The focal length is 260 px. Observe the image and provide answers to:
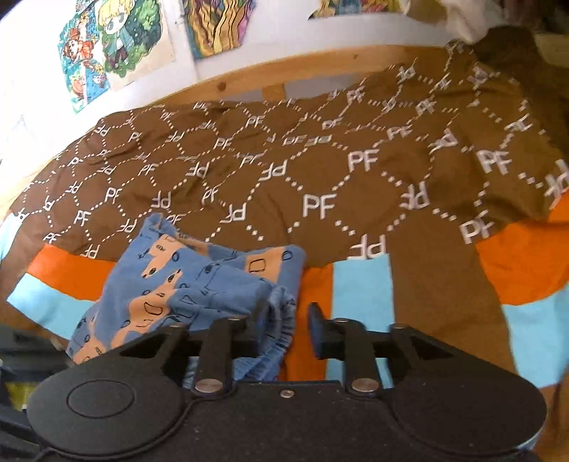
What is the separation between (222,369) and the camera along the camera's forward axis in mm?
62

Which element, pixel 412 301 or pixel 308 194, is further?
pixel 308 194

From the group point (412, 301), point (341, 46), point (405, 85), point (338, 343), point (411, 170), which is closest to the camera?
point (338, 343)

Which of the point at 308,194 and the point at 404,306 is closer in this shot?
the point at 404,306

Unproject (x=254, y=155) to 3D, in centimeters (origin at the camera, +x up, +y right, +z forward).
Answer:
(13.2, -4.9, 36.9)

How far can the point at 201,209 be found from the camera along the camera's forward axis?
33.5cm

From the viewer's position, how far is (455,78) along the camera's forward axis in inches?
9.98

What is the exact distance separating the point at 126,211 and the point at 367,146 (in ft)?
1.199

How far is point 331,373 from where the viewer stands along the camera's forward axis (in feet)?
0.473

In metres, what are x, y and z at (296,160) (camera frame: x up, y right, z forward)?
(0.099, 0.010, 0.298)

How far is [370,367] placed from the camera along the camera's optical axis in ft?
0.211

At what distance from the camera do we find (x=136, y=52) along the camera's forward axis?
1.630 feet

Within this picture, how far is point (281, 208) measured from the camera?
273 mm

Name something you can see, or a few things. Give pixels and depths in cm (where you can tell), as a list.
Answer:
- brown patterned blanket [320,170]: 27.8 cm
- pants [185,284]

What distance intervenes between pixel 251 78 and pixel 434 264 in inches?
19.77

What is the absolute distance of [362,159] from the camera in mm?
266

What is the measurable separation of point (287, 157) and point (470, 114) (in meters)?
0.225
